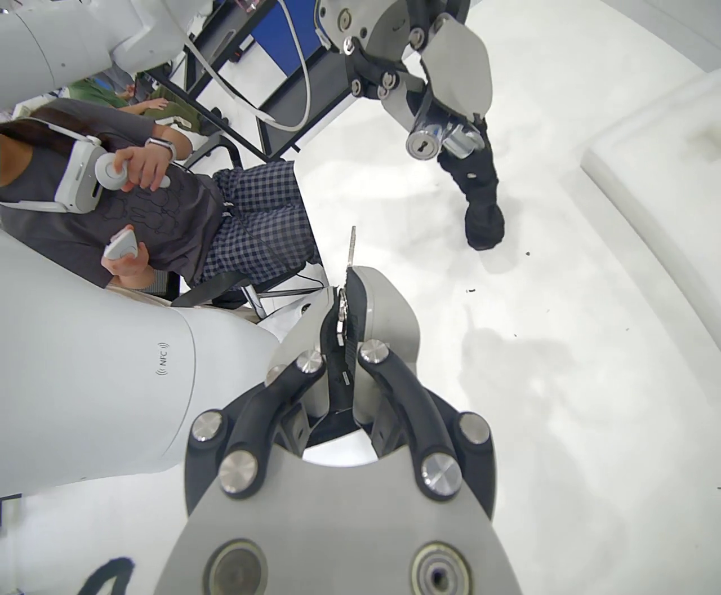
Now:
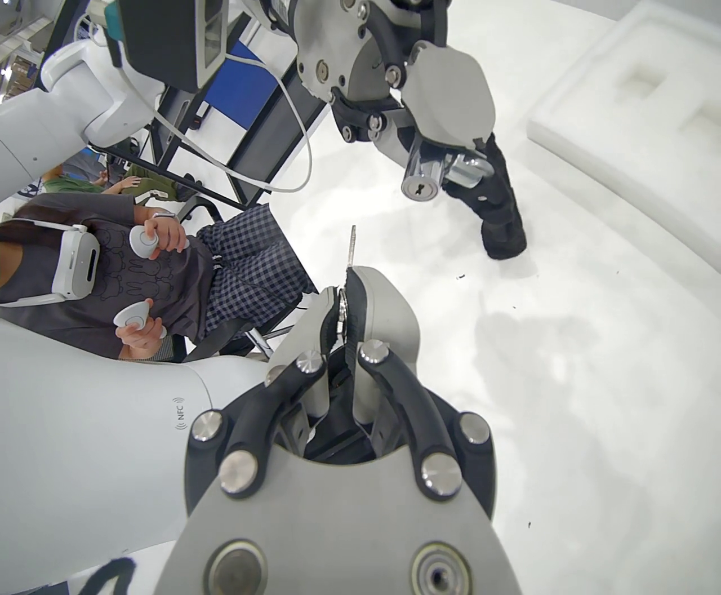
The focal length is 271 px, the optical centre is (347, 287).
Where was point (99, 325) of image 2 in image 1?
[98, 245]
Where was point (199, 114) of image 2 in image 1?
[242, 47]
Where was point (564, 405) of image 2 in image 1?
[537, 442]
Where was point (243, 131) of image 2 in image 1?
[284, 76]
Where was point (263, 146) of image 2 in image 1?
[300, 99]
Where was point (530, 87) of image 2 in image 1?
[597, 114]
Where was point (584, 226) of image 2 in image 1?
[610, 274]
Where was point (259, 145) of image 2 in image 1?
[298, 95]
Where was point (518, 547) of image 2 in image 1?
hidden
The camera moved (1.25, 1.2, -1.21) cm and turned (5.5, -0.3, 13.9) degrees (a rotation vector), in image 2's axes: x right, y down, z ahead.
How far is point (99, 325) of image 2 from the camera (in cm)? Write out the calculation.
In image 1: (98, 245)
Lens distortion: small
Corrected for the turn = (98, 245) rotated by (-5.5, 0.3, -13.9) degrees = (101, 332)
Shift in y = 332 - 325 = 7 px, too small to triangulate
Depth by eye ~ 64.1 cm
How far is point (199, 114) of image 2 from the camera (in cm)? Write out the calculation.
In image 1: (242, 47)
Lens distortion: too large to triangulate
Depth by eye ~ 258.7 cm
